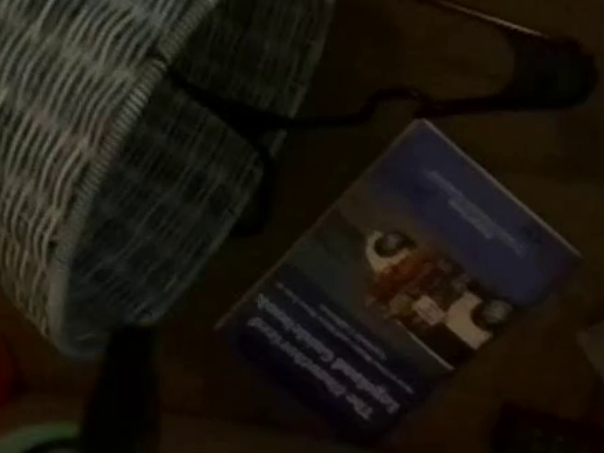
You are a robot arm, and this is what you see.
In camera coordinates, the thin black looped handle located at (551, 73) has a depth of 62.3 centimetres.
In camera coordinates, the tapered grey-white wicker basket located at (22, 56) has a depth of 49.6 centimetres.
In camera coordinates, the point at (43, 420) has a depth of 80.1 centimetres.
